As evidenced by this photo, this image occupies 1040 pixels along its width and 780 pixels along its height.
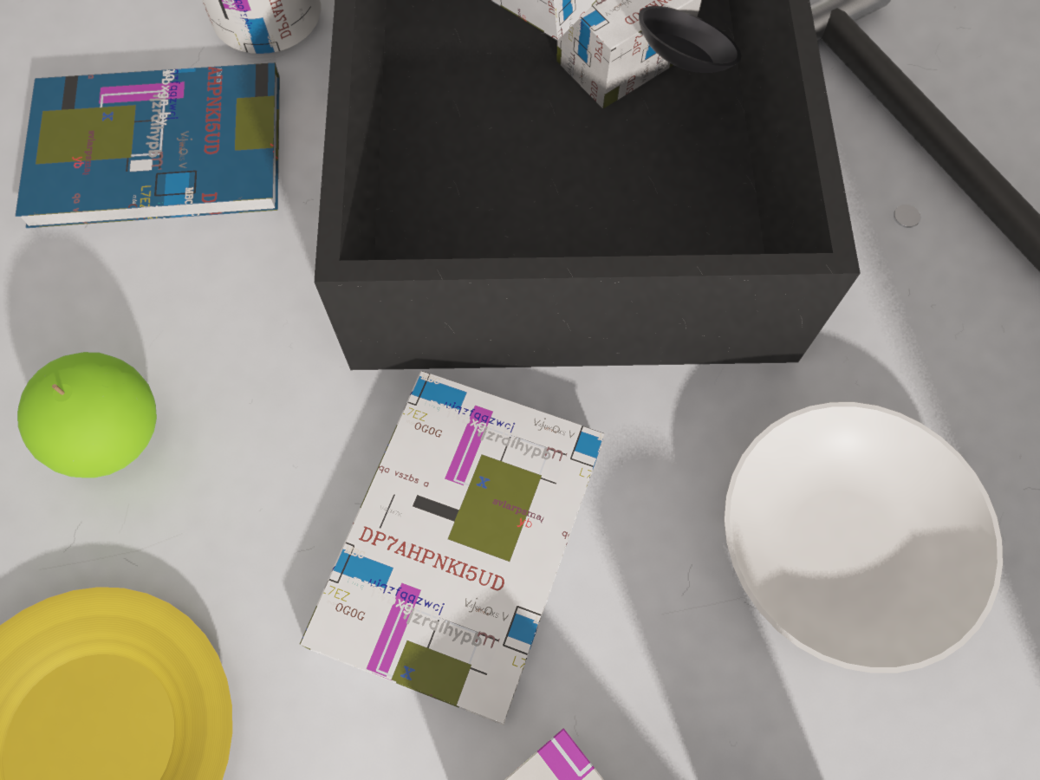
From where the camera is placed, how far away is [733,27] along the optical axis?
72.0 cm

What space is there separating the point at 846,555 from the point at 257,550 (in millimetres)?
361

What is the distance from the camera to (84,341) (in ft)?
2.031

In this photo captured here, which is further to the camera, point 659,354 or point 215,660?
point 659,354

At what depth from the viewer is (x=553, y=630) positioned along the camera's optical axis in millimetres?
548

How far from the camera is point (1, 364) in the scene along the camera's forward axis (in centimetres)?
61.2

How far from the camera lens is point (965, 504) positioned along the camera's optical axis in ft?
1.811

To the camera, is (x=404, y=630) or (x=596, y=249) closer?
(x=404, y=630)

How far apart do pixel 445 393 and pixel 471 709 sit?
0.190 metres

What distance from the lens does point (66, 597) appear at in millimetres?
537

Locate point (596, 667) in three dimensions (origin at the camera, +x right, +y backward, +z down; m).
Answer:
(0.045, -0.540, 0.163)

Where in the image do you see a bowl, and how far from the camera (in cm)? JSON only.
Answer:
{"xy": [687, 40], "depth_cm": 64.8}

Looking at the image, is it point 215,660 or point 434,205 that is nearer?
point 215,660

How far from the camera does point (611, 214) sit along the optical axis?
656 millimetres

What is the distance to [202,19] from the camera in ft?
2.385

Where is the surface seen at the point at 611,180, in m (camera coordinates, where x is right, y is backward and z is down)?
(0.067, -0.667, -0.152)

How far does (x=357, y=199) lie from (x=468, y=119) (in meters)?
0.156

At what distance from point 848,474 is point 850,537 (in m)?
0.041
